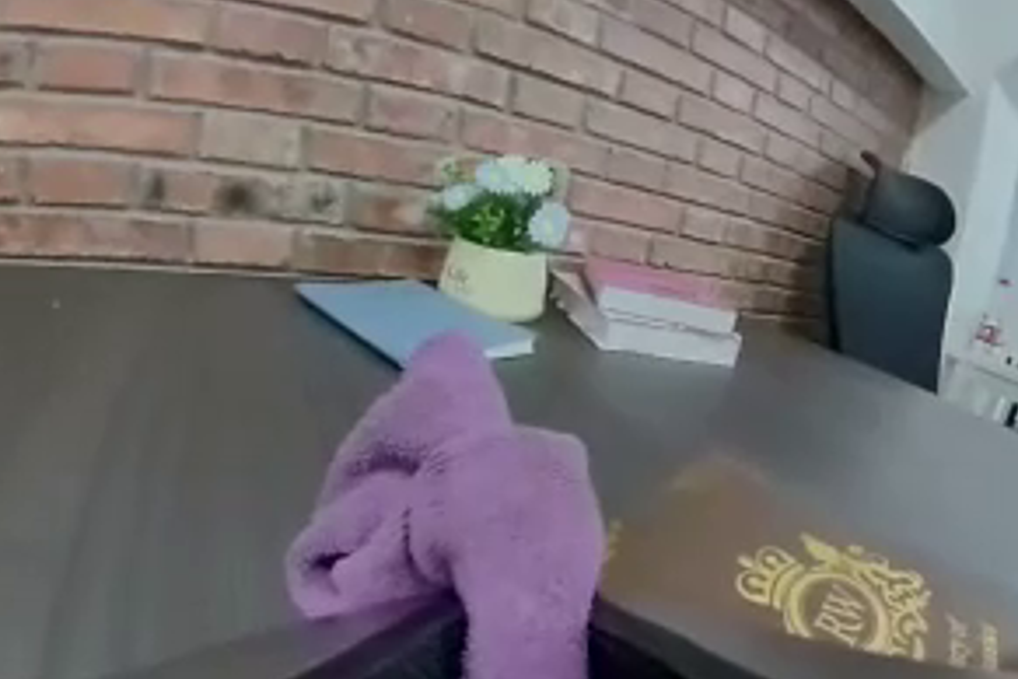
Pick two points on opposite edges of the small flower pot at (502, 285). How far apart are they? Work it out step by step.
Actual span ~ 11.8 cm
Edge pixels: (442, 273), (545, 291)
Apparent span = sqrt((545 - 442)**2 + (291 - 273)**2) = 105 px
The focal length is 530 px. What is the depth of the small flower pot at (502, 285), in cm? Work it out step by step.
Distance from the camera = focal length * actual span / apparent span = 530 * 11.8 / 105 = 59.6 cm
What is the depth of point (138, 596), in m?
0.148
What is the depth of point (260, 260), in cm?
57.7
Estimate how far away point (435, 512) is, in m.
0.097
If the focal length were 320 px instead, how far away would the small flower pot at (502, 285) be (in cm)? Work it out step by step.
Distance from the camera = focal length * actual span / apparent span = 320 * 11.8 / 105 = 36.0 cm
